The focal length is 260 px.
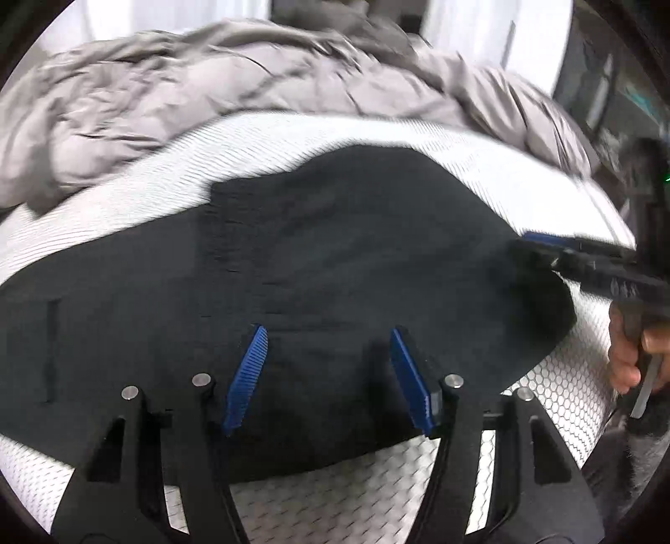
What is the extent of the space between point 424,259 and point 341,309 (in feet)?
0.24

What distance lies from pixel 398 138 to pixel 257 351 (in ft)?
1.38

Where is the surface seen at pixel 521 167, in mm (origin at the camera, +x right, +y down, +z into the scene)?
(419, -221, 409)

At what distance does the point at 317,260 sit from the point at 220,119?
39.8cm

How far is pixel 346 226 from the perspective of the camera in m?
0.19

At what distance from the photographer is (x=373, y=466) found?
11.2cm

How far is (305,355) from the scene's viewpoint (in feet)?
0.44

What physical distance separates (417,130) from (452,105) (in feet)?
0.54

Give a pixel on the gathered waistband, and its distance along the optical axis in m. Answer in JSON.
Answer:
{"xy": [235, 260], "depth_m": 0.175}

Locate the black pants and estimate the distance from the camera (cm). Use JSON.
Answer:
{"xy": [335, 260], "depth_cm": 17.8}

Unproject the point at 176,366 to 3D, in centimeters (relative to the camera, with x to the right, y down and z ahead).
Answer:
(-9.1, 5.9, 12.6)

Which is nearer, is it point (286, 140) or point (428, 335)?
point (428, 335)

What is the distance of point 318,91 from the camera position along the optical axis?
1.358ft

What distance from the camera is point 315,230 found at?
188mm

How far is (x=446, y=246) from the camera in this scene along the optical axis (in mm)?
187

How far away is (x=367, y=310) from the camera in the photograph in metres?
0.15

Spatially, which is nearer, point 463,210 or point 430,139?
point 463,210

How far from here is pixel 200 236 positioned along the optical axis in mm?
188

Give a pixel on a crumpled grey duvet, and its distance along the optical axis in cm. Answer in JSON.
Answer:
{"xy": [210, 105], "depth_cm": 35.8}

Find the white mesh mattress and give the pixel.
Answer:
(377, 494)

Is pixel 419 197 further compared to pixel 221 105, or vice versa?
pixel 221 105
